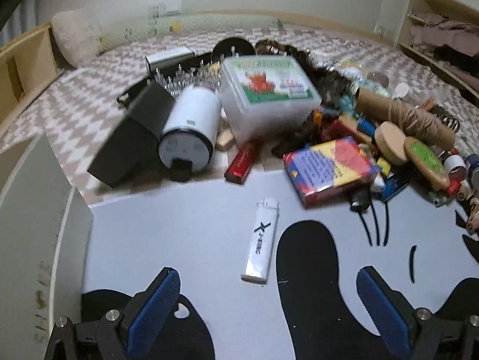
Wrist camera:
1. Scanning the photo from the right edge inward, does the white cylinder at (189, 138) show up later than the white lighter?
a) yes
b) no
a
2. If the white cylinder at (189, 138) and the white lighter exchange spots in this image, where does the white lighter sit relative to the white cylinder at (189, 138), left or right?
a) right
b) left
b
